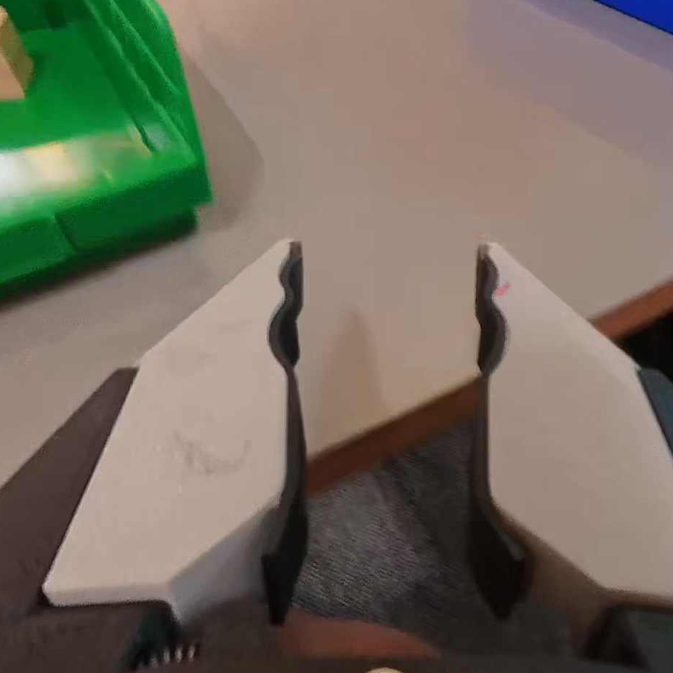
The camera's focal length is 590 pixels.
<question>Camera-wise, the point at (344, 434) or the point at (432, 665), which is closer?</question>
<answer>point at (432, 665)</answer>
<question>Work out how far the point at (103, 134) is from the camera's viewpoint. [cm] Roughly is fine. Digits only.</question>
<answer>35</answer>
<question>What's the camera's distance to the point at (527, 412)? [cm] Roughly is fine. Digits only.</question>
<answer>8</answer>
